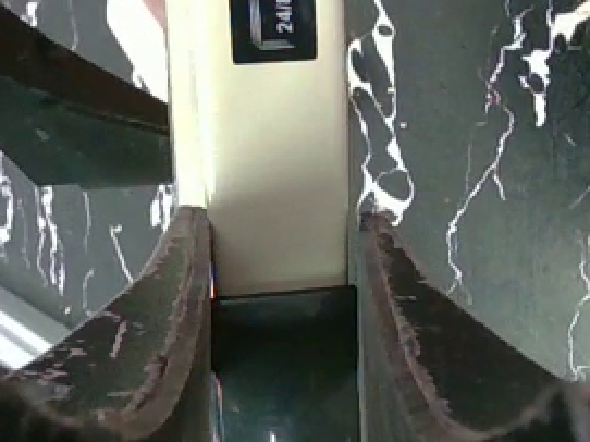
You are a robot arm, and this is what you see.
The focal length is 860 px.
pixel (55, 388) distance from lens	79 mm
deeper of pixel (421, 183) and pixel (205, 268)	pixel (421, 183)
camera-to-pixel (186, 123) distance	135 mm
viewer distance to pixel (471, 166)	317 mm
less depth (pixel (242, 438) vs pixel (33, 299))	pixel (242, 438)
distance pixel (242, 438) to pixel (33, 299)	470 mm
